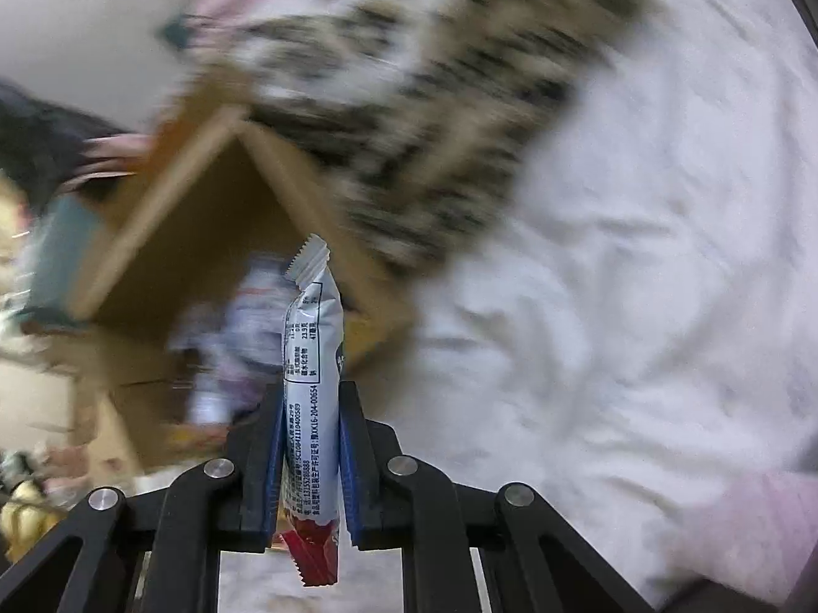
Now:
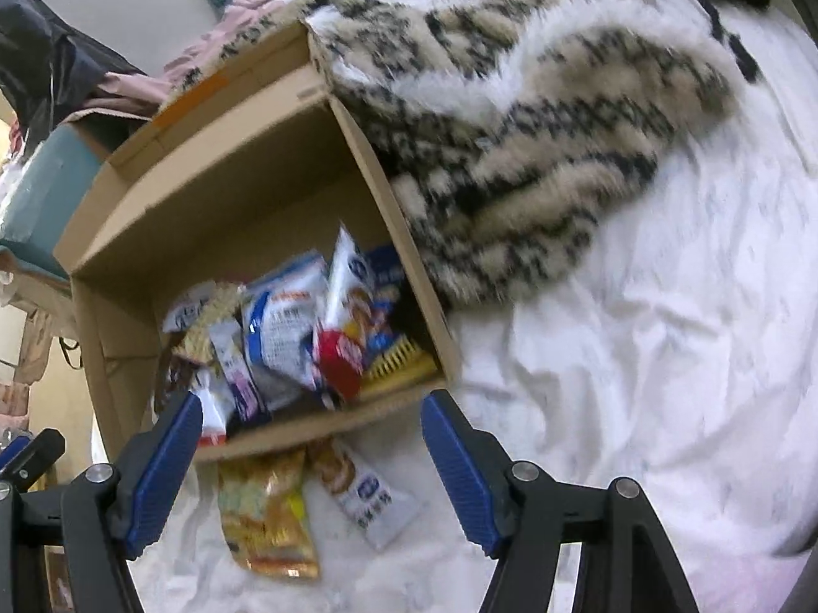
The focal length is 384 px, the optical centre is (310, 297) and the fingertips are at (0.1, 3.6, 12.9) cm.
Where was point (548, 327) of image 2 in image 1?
[490, 268]
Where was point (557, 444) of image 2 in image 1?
[522, 380]
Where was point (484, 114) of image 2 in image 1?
[391, 93]
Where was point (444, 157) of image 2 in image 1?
[367, 141]
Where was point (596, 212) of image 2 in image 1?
[510, 147]
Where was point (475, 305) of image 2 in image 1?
[421, 265]
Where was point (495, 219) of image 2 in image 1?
[411, 184]
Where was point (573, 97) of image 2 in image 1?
[465, 48]
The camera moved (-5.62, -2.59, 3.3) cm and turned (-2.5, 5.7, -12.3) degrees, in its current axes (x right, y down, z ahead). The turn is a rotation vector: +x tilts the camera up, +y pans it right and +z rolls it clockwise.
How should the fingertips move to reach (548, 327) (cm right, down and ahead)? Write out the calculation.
Same point in image 1: (490, 268)
Lens distortion: too large to triangulate
Depth: about 22.0 cm
Right of the camera: about 15.9 cm
Down from the camera: about 2.0 cm
Offset = (right, down, depth) - fingertips = (15.9, 2.0, 22.0) - (0.1, 3.6, 12.9) = (15.8, -1.6, 9.1) cm
If I closed now, would that point be between the fingertips? no
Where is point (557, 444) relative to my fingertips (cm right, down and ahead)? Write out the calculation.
Same point in image 1: (522, 380)
Lens distortion: too large to triangulate
Depth: about 18.3 cm
Right of the camera: about 14.9 cm
Down from the camera: about 8.9 cm
Offset = (right, down, depth) - fingertips = (14.9, 8.9, 18.3) - (0.1, 3.6, 12.9) = (14.8, 5.3, 5.4) cm
If I closed now, would that point be between the fingertips? no
